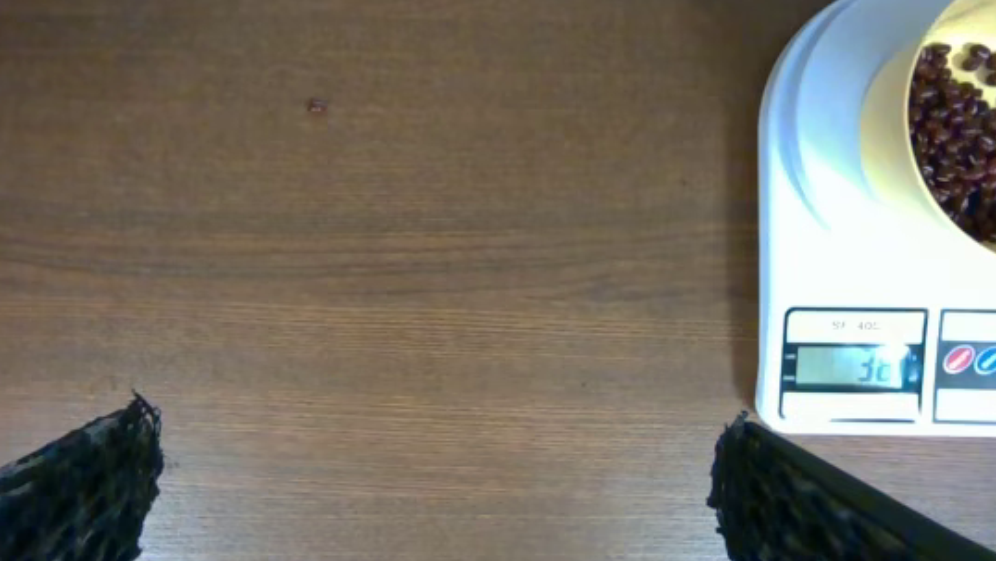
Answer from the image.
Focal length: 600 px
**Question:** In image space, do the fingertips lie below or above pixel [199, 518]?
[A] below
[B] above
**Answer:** B

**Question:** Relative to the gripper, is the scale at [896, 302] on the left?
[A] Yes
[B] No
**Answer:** B

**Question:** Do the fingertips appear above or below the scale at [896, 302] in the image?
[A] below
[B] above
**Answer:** A

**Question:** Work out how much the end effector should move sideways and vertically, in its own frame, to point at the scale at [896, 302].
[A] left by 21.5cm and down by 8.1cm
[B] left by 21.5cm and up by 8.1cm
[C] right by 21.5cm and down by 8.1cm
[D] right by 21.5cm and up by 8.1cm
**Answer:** C

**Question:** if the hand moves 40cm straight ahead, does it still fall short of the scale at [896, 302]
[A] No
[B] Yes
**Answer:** A

